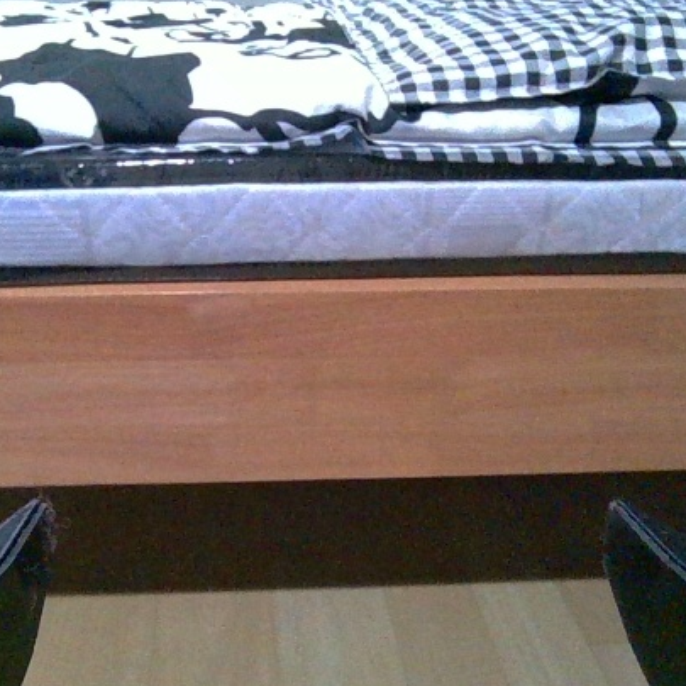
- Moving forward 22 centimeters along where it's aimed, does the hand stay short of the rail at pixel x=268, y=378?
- yes
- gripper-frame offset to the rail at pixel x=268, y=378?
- 0.9 centimeters left; 17.8 centimeters down; 34.8 centimeters forward
